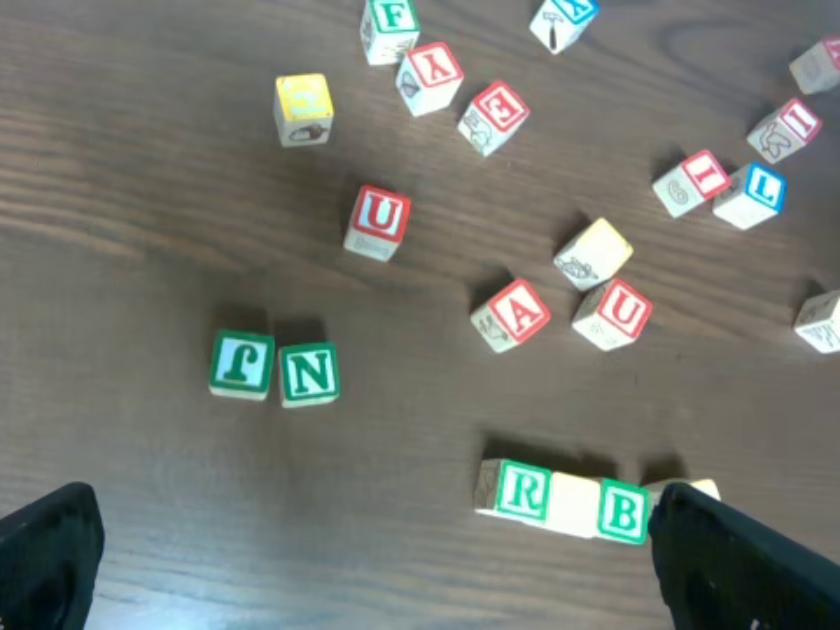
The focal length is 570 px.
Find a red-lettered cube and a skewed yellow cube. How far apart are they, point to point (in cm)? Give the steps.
Red-lettered cube: pixel (513, 314), depth ≈ 33.1 cm
Skewed yellow cube: pixel (303, 102), depth ≈ 33.9 cm
Offset in the image plane ≈ 17.6 cm
Depth offset = 33.9 - 33.1 = 0.8 cm
Total distance = √(offset in the image plane² + depth offset²) = √(17.6² + 0.8²) = 17.6 cm
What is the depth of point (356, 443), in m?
0.324
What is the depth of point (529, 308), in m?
0.333
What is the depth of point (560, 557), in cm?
33.1
